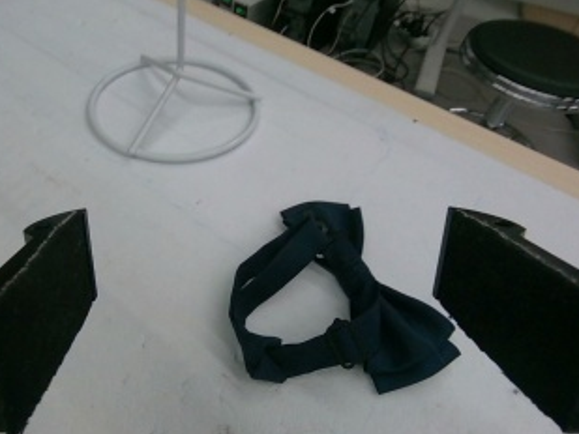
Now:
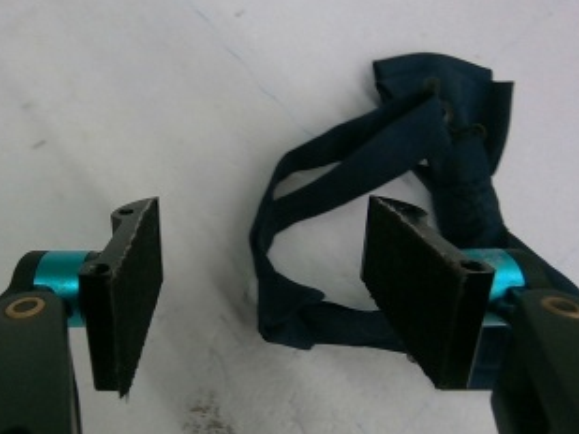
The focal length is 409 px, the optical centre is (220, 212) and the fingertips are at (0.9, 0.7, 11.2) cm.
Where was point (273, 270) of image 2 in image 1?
[247, 333]
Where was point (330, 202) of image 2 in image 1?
[271, 289]
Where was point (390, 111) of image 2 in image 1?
[291, 231]
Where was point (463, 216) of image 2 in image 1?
[351, 279]
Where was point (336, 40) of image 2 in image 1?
[256, 205]
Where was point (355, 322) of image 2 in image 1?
[305, 353]
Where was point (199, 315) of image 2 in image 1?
[208, 377]
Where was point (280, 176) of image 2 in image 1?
[239, 280]
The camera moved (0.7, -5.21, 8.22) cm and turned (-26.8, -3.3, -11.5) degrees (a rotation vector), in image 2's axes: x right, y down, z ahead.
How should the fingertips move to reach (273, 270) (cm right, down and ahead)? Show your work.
Same point in image 1: (247, 333)
Lens distortion: small
Corrected for the turn = (247, 333) rotated by (26.8, 3.3, 11.5) degrees = (265, 144)
Disparity in y = 144 − 270 = -126 px
Pixels from centre = 144 − 212 = -68 px
Depth = (focal length × move down − pixels from centre × move ahead) / disparity = (409 × (-5.21) − (-68) × 8.22) / (-126) = (-2130.89 − (-558.96)) / (-126) = -1571.93 / (-126) = 12.5 cm
Right of the camera = (x − centre x) × depth / focal length = (273 − 220) × 12.5 / 409 = 1.6 cm
Down from the camera = (y − centre y) × depth / focal length = (270 − 212) × 12.5 / 409 = 1.8 cm
Offset = (right, down, depth) − fingertips = (1.6, 1.8, 12.5) − (0.9, 0.7, 11.2) = (0.7, 1.1, 1.3) cm
If I closed now, would that point be between the fingertips? maybe
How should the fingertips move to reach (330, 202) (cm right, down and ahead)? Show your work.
Same point in image 1: (271, 289)
Lens distortion: small
Corrected for the turn = (271, 289) rotated by (26.8, 3.3, 11.5) degrees = (299, 106)
Disparity in y = 106 − 202 = -96 px
Pixels from centre = 106 − 212 = -106 px
Depth = (focal length × move down − pixels from centre × move ahead) / disparity = (409 × (-5.21) − (-106) × 8.22) / (-96) = (-2130.89 − (-871.32)) / (-96) = -1259.57 / (-96) = 13.1 cm
Right of the camera = (x − centre x) × depth / focal length = (330 − 220) × 13.1 / 409 = 3.5 cm
Down from the camera = (y − centre y) × depth / focal length = (202 − 212) × 13.1 / 409 = -0.3 cm
Offset = (right, down, depth) − fingertips = (3.5, -0.3, 13.1) − (0.9, 0.7, 11.2) = (2.6, -1.0, 1.9) cm
If I closed now, would that point be between the fingertips? no
